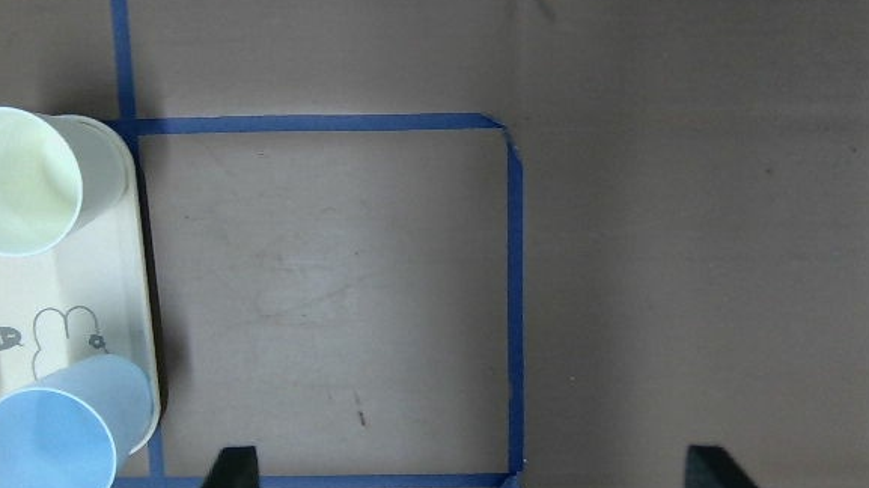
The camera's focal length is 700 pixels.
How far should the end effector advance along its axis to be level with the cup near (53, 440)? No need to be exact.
Around 26 cm.

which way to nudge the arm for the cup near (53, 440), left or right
Left.

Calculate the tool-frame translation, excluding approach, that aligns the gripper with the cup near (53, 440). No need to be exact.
Left: 24 cm and down: 12 cm.

